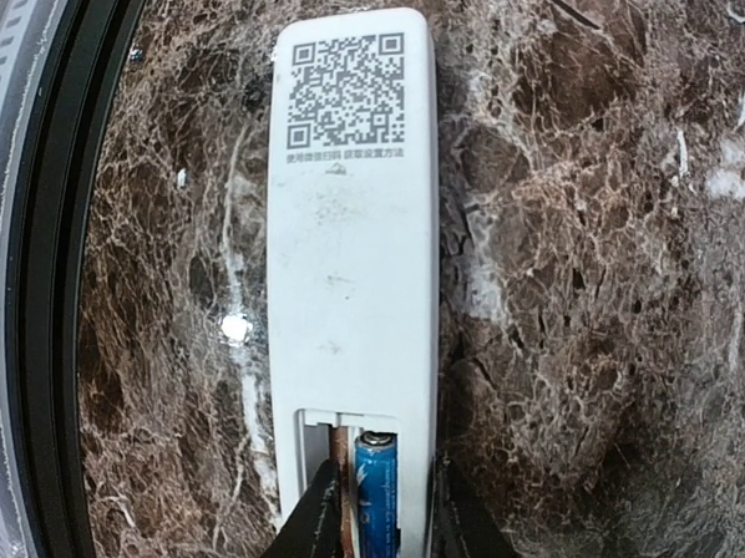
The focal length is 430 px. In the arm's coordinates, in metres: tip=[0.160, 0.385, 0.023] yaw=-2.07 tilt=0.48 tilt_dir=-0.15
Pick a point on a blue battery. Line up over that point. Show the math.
Blue battery: pixel (375, 449)
Where the gripper would land: (388, 476)
Error right in the image ≈ -0.002 m
Error up in the image ≈ 0.012 m
Image right, in the arm's axes = (cos(yaw), sin(yaw)) = (cos(-2.07), sin(-2.07)) = (-0.479, -0.878)
Image up, in the arm's axes = (-sin(yaw), cos(yaw)) = (0.878, -0.479)
Move = error right · image right + error up · image up = -0.002 · (-0.479, -0.878) + 0.012 · (0.878, -0.479) = (0.011, -0.004) m
New position = tip + move = (0.160, 0.385) + (0.011, -0.004) = (0.171, 0.381) m
Length of the move = √(0.011² + (-0.004)²) = 0.012 m
Lined up already (within 0.02 m)? 0.012 < 0.02, so yes
